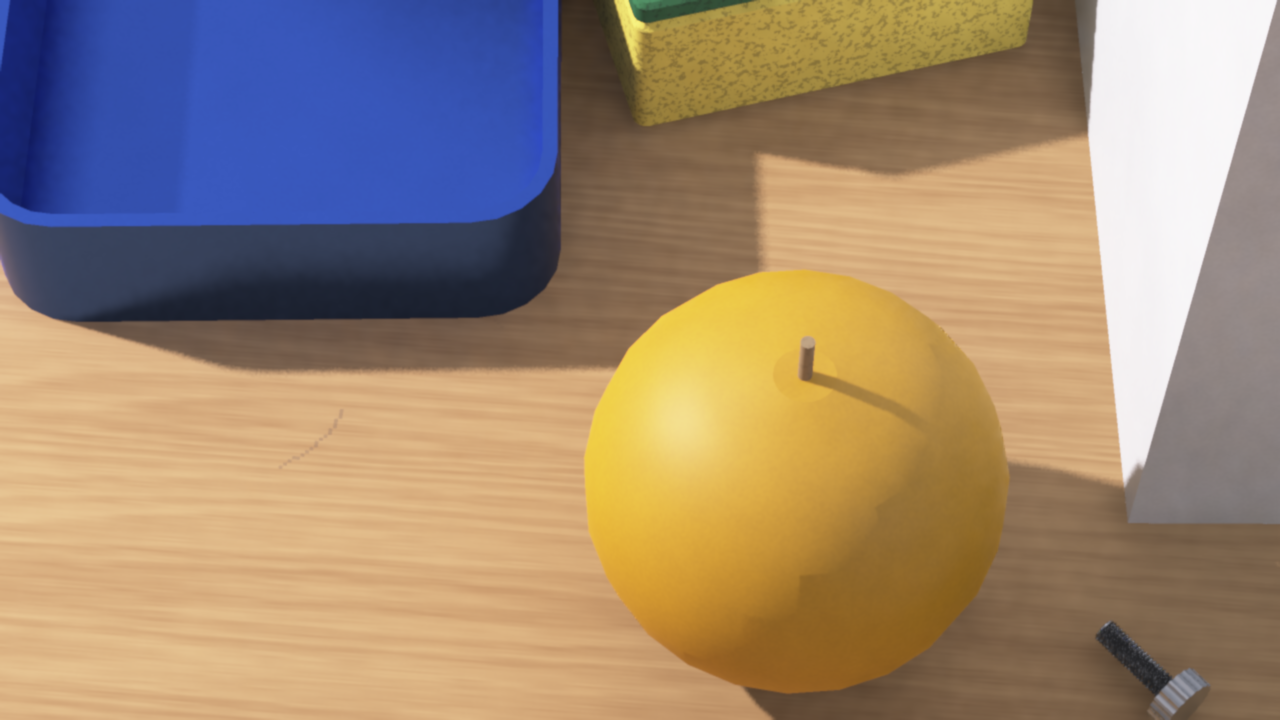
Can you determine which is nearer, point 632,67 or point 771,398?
point 771,398

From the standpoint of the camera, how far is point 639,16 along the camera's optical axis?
583 mm

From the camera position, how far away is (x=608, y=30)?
0.619 m

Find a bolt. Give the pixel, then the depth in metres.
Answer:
(1166, 689), 0.530 metres

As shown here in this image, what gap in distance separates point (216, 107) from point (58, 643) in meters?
0.127

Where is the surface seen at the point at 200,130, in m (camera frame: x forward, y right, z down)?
(0.610, -0.092, -0.048)

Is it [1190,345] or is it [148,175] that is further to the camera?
[148,175]

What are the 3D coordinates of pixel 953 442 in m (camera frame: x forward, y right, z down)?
(0.500, 0.054, 0.014)

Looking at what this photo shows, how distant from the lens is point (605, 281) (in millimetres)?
593

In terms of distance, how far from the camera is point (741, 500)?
49.0cm

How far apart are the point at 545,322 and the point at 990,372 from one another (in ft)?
0.295

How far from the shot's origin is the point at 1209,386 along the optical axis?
0.521m

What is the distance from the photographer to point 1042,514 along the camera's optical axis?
56.3cm

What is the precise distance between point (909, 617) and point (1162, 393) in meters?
0.066

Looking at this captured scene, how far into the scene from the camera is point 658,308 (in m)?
0.589

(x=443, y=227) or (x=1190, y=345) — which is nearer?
(x=1190, y=345)

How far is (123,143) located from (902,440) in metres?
0.199

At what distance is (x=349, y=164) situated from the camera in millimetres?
605
